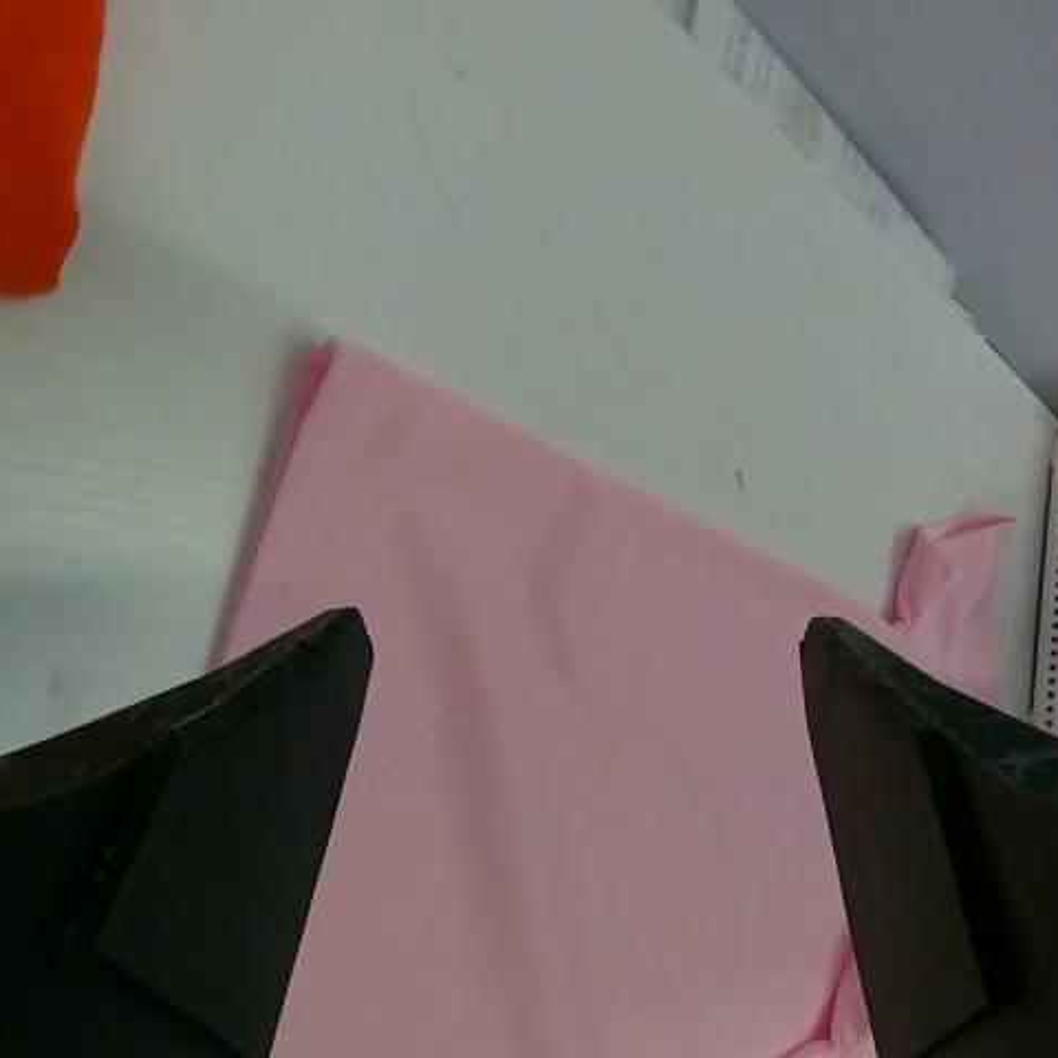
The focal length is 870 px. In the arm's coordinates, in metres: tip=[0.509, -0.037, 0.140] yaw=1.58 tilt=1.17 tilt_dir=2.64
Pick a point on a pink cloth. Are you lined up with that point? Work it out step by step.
Pink cloth: at (580, 860)
Where the gripper would land if lowered straight down: (258, 614)
Offset right in the picture ≈ 0.125 m
Offset up in the picture ≈ -0.093 m
Picture right, in the arm's axes = (cos(yaw), sin(yaw)) = (cos(1.58), sin(1.58)) = (-0.009, 1.000)
Picture up, in the arm's axes = (-sin(yaw), cos(yaw)) = (-1.000, -0.009)
Move = offset right * picture right + offset up * picture up = 0.125 * (-0.009, 1.000) + (-0.093) * (-1.000, -0.009) = (0.092, 0.126) m
Goal = tip + move = (0.509, -0.037) + (0.092, 0.126) = (0.601, 0.089) m
Length of the move = sqrt(0.092^2 + 0.126^2) = 0.156 m
Lined up (within 0.02 m)? 0.156 >= 0.02, so no
